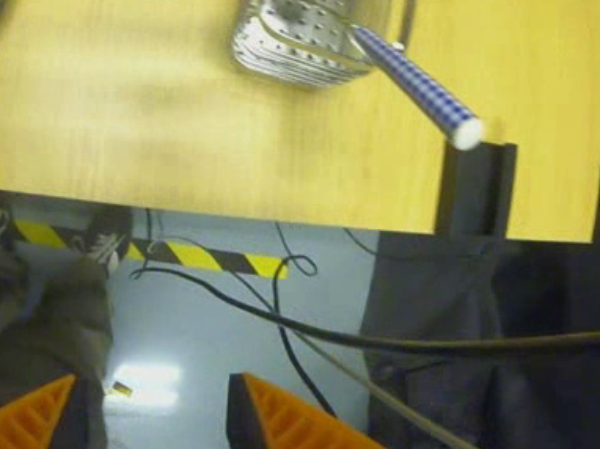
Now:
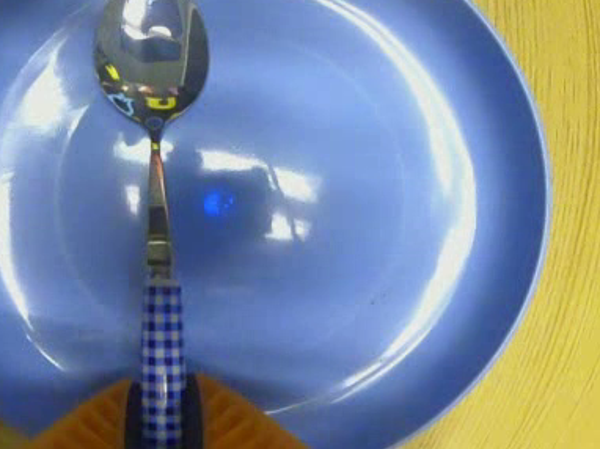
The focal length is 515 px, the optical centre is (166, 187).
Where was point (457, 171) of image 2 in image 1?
out of view
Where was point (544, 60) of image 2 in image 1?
out of view
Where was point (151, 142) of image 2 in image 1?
out of view
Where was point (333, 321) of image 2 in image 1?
out of view
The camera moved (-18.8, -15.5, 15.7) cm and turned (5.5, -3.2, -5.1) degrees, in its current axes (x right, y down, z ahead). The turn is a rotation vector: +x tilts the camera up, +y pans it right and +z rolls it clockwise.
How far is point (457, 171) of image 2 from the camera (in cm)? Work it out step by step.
Match in image 1: out of view, so can't triangulate
Depth by eye ≈ 15.8 cm
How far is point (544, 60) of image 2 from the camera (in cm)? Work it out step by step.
Match in image 1: out of view, so can't triangulate
Depth by eye ≈ 17.0 cm
